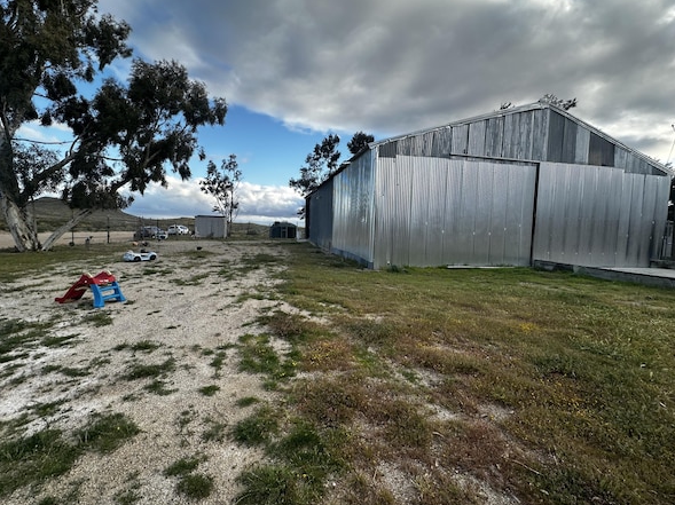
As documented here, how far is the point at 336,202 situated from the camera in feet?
52.0

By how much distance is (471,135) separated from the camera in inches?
436

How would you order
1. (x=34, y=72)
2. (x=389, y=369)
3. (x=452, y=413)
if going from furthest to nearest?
(x=34, y=72) > (x=389, y=369) > (x=452, y=413)

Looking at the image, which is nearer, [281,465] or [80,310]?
[281,465]

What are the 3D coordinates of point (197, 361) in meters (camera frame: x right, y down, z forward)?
(-1.58, 1.22, 3.57)

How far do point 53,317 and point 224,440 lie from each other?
4750 millimetres

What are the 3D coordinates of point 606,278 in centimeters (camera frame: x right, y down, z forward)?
(816, 79, 994)

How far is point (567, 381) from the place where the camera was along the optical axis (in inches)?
125

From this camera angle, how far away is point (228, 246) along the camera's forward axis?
19.8 m

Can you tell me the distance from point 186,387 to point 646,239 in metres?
17.8

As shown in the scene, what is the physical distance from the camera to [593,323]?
5.09 metres

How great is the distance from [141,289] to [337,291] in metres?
4.54

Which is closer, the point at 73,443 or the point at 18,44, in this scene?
the point at 73,443

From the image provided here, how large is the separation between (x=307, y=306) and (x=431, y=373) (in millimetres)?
2895

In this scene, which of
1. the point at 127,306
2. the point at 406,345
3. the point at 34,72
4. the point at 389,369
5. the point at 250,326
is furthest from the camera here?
the point at 34,72

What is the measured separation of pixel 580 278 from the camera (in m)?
9.94

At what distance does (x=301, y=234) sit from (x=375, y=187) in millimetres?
23180

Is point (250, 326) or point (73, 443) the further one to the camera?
point (250, 326)

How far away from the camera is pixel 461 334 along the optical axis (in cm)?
442

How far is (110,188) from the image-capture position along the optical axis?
16.5m

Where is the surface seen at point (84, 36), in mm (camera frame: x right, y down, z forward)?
(-12083, -10325, 14554)

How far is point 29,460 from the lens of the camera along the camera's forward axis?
2.04m

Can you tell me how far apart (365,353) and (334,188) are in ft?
44.8
